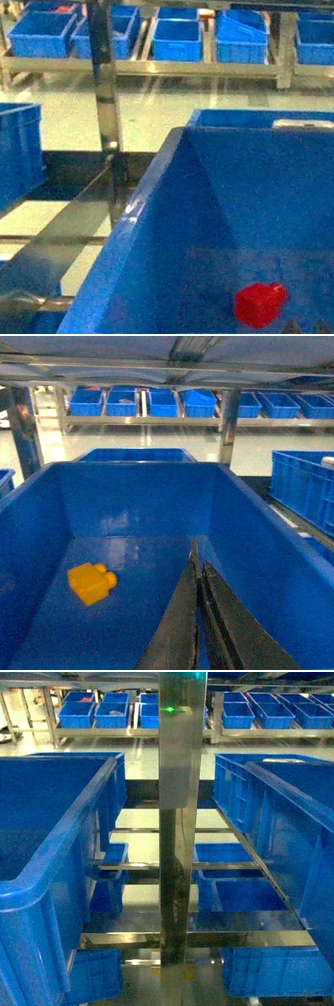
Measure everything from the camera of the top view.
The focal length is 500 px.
Question: Depth-wise, which is further back, the surface at 18,200 or the red block at 260,305? Answer in a sentence.
Answer: Of the surface at 18,200 and the red block at 260,305, the more remote from the camera is the surface at 18,200.

Question: So how far away from us is the surface at 57,277 in this picture? Answer in a sentence.
Answer: Looking through the camera, the surface at 57,277 is about 71.2cm away.

Question: For the log: distance between the surface at 133,173 and the surface at 281,297? Answer in a sentence.
Answer: The direct distance between the surface at 133,173 and the surface at 281,297 works out to 62.7cm.

Question: Need the farther of the surface at 281,297 and the surface at 133,173 from the camera. Answer in a sentence.
Answer: Of the surface at 281,297 and the surface at 133,173, the more distant from the viewpoint is the surface at 133,173.

Question: Need depth of the surface at 225,120 from the camera. Tell me briefly.
Answer: The depth of the surface at 225,120 is 105.6cm.

Question: Who's farther from the camera here, the surface at 53,193 or the surface at 113,330? Answer in a sentence.
Answer: Of the surface at 53,193 and the surface at 113,330, the one sitting further away is the surface at 53,193.

Question: Distance, the red block at 260,305 to the surface at 53,193? Answer in a sentence.
Answer: Taking depth into account, the red block at 260,305 and the surface at 53,193 are 73.0cm apart.

Question: The surface at 225,120 and the surface at 113,330: distance? Answer in a sentence.
Answer: The estimated distance from the surface at 113,330 to the surface at 225,120 is 84.3cm.

